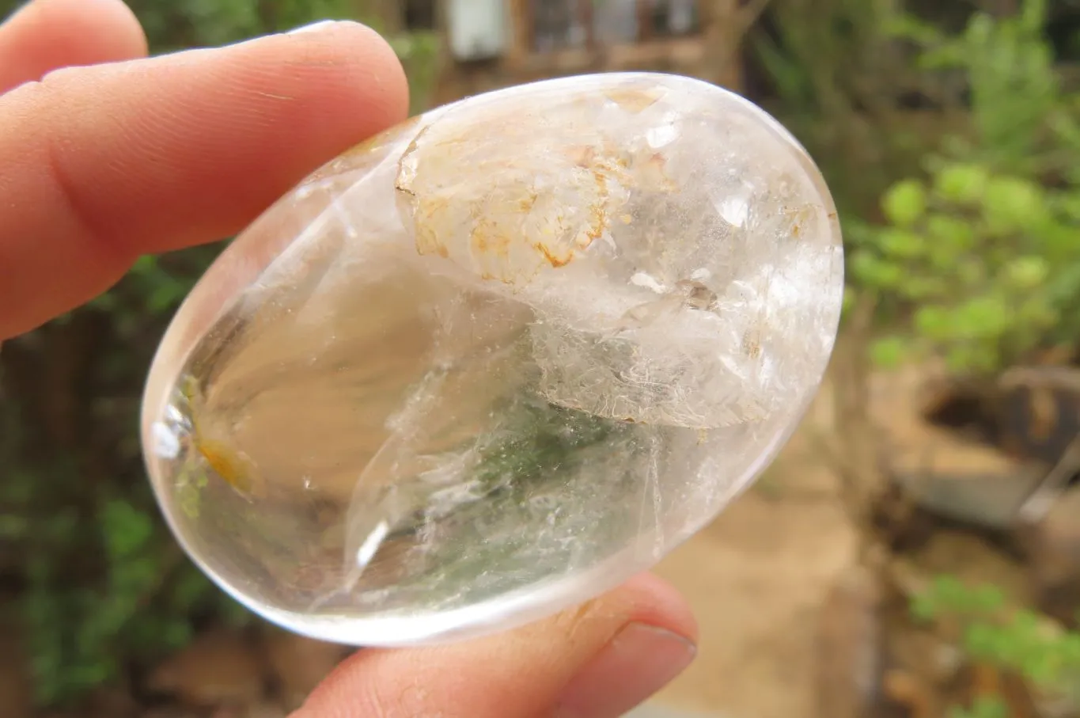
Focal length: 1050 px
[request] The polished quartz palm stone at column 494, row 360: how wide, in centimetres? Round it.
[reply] Best guess: 4 cm.
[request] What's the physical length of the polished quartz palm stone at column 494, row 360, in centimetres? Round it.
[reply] 6 cm.
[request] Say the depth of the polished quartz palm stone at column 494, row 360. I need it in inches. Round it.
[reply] About 3 in from the camera.
